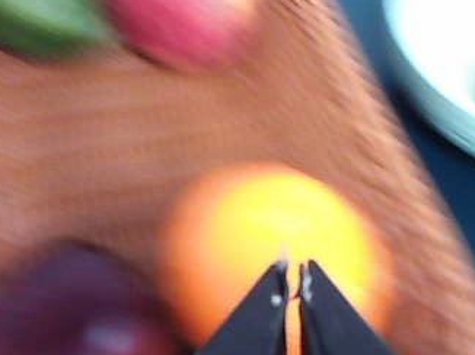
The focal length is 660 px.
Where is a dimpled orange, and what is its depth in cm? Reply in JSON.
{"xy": [249, 214], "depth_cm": 23.3}
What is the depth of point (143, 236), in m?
0.287
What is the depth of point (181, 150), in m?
0.316
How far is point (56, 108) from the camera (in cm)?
31.6
